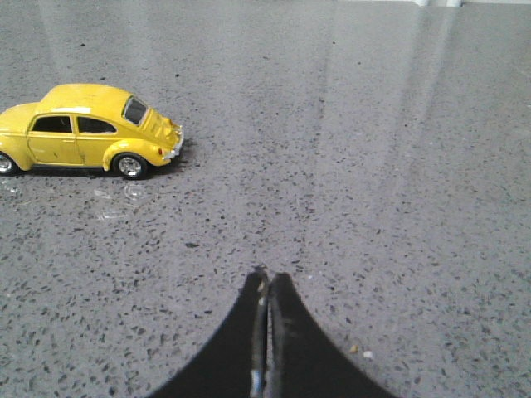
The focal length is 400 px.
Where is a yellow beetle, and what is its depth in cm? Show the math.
Location: (85, 124)
Edge pixels: (90, 166), (93, 83)
Size in the image = sqrt((93 - 90)^2 + (166 - 83)^2) = 83 px
Actual size: about 4.8 cm
Distance = focal length * actual size / size in the image = 400 * 4.8 / 83 = 23.1 cm
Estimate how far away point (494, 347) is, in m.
0.152
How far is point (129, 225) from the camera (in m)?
0.198
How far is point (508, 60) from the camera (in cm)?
41.6
